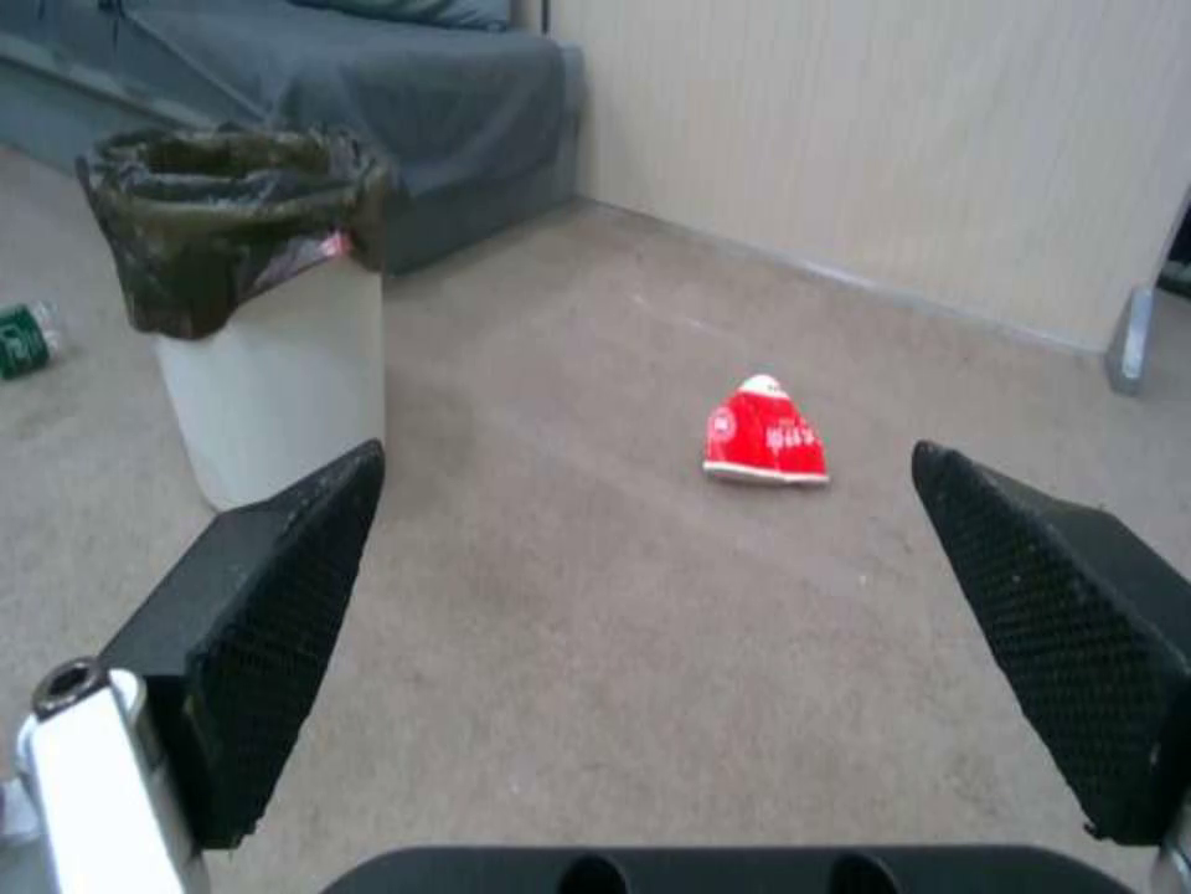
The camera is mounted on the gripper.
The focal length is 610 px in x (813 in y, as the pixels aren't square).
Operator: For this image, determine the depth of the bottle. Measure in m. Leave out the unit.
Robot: 0.791
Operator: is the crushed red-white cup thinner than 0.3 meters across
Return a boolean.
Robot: true
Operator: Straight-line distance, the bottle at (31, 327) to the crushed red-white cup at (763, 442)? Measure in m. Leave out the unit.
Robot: 0.954
